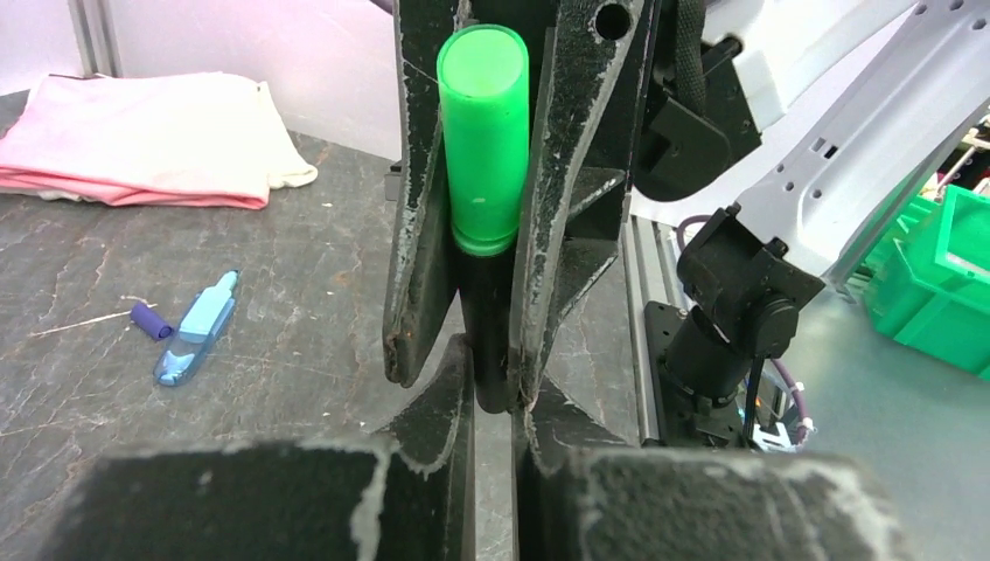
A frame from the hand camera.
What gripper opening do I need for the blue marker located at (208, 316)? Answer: Just about 2.6 cm.
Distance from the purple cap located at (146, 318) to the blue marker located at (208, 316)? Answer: Just about 3.7 cm.
